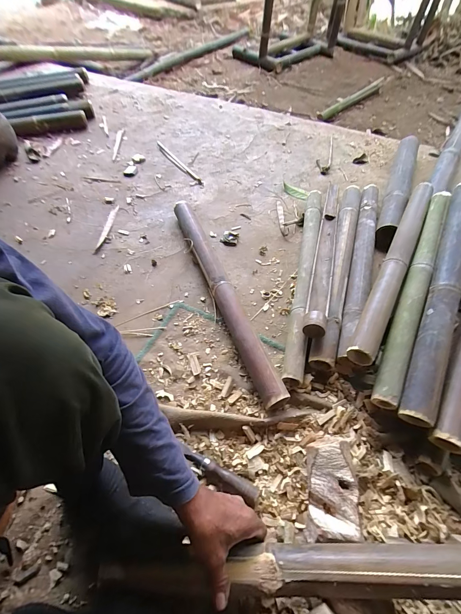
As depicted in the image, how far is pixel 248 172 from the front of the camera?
40.30 inches

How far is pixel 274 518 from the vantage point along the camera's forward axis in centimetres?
46.1

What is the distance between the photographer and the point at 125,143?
3.639 ft

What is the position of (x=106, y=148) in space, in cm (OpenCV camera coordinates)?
(-48.1, -61.7, 108.5)

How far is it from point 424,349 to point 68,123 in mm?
1440

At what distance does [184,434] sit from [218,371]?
0.140m

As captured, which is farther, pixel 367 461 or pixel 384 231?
pixel 384 231

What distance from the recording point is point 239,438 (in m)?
0.532

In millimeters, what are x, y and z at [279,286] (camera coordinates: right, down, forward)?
(130, -53, 737)

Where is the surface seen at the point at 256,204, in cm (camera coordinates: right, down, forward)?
(8.8, -34.0, 92.6)

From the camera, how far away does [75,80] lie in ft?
4.262

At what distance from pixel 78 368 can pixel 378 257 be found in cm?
80.7

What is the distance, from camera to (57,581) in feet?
1.374

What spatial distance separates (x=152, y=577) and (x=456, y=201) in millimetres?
986

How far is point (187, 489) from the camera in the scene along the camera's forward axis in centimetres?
35.1

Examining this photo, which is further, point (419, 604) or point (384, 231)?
point (384, 231)

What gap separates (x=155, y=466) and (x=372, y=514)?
1.247 ft

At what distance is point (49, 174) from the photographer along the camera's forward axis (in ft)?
3.284

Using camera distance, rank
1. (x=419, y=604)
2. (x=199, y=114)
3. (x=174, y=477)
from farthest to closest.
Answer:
(x=199, y=114), (x=419, y=604), (x=174, y=477)

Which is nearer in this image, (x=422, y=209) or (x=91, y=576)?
(x=91, y=576)

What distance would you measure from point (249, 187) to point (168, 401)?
0.760 m

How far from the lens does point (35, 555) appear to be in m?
0.435

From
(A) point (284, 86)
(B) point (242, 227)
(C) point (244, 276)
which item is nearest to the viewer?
(C) point (244, 276)
